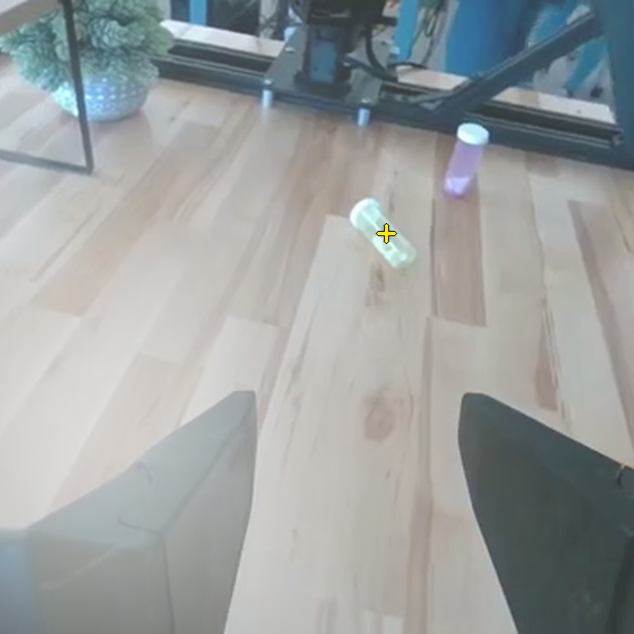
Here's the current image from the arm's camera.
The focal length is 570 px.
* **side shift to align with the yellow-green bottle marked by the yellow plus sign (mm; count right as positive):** 43
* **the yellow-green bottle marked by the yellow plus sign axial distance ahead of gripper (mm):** 352
